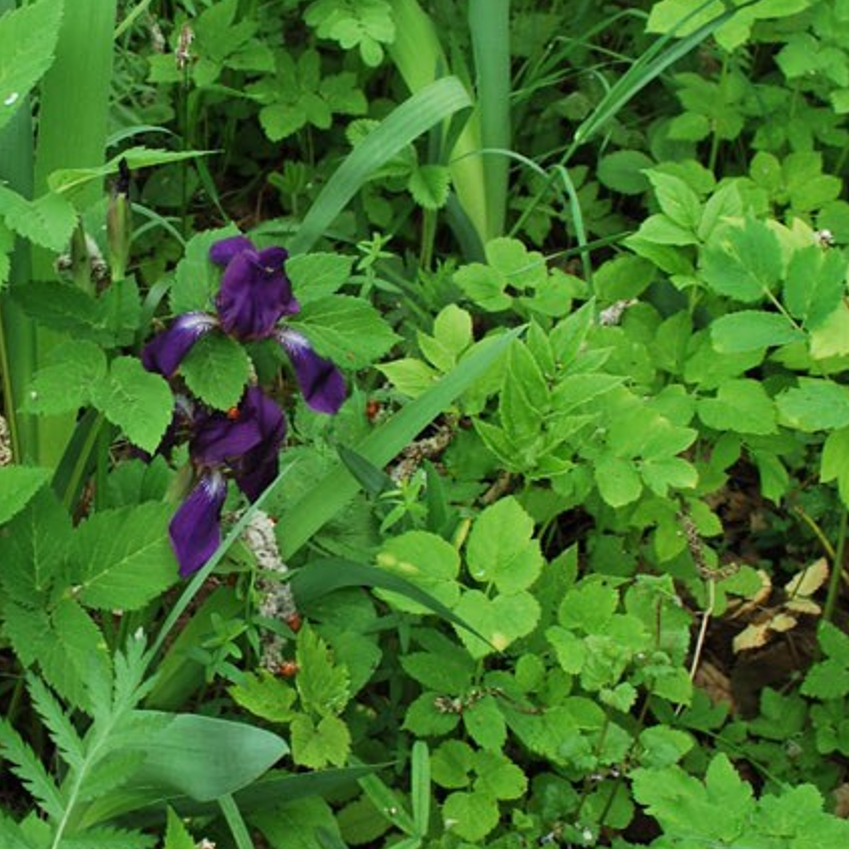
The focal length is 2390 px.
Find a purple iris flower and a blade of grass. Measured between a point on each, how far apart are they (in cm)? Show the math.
Purple iris flower: pixel (252, 322), depth ~ 111.5 cm
Blade of grass: pixel (87, 31), depth ~ 120.8 cm
Difference in the image plane ~ 16.8 cm
Depth difference = 120.8 - 111.5 = 9.3 cm
Straight-line distance = sqrt(difference in the image plane**2 + depth difference**2) = sqrt(16.8**2 + 9.3**2) = 19.2 cm
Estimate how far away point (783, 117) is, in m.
1.52
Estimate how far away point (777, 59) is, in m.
1.51
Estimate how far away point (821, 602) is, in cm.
141.6
